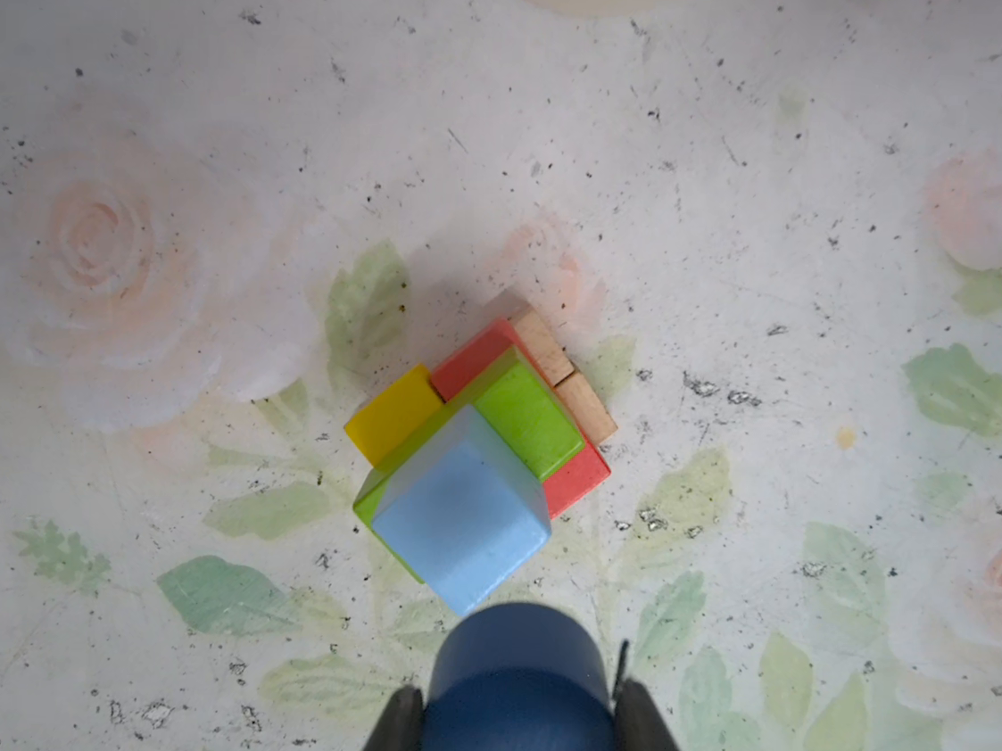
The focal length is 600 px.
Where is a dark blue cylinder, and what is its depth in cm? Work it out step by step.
Pixel: (519, 720)
Edges: (424, 719), (611, 719)
Size in the image = 611 - 424 = 187 px
Real size ~ 2.8 cm
Depth = focal length * real size / size in the image = 600 * 2.8 / 187 = 9.0 cm
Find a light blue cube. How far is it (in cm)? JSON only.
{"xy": [460, 519], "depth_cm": 13.4}
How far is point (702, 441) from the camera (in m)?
0.229
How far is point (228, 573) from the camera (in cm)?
23.0
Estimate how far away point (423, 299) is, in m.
0.214
